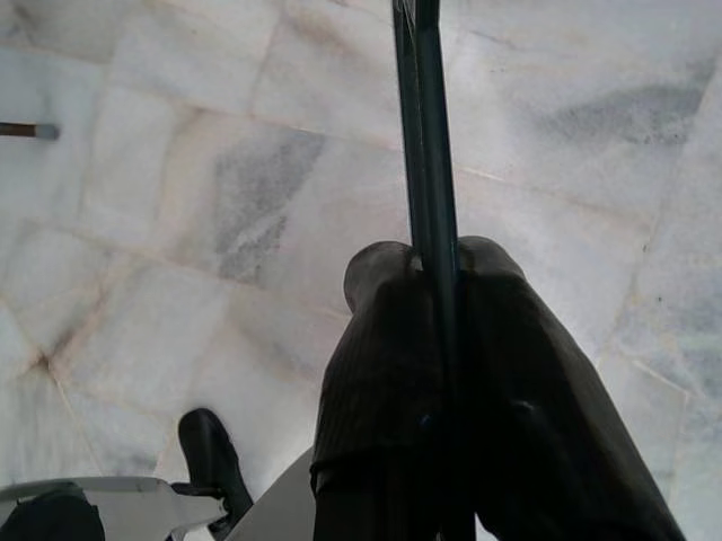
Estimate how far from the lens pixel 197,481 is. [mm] 612 millimeters.
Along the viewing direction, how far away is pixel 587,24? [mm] 623 millimeters.
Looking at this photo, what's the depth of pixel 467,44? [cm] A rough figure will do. 65 centimeters.
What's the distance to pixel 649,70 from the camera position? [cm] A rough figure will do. 60 centimeters.
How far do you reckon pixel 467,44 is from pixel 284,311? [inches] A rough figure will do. 18 inches.
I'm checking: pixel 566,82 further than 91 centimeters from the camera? No.
